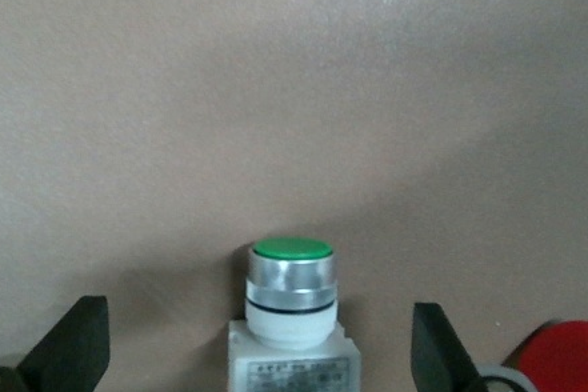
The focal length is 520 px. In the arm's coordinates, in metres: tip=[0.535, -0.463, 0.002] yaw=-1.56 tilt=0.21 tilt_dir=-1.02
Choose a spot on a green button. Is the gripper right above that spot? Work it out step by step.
Green button: at (292, 346)
Where the gripper would land: (261, 333)
Offset right in the image ≈ 0.007 m
Offset up in the image ≈ 0.002 m
Image right, in the arm's axes = (cos(yaw), sin(yaw)) = (cos(-1.56), sin(-1.56)) = (0.011, -1.000)
Image up, in the arm's axes = (-sin(yaw), cos(yaw)) = (1.000, 0.011)
Move = offset right * image right + offset up * image up = 0.007 * (0.011, -1.000) + 0.002 * (1.000, 0.011) = (0.002, -0.007) m
New position = tip + move = (0.535, -0.463) + (0.002, -0.007) = (0.537, -0.470) m
Length of the move = sqrt(0.002^2 + (-0.007)^2) = 0.007 m
Lined up (within 0.02 m)? 0.007 < 0.02, so yes
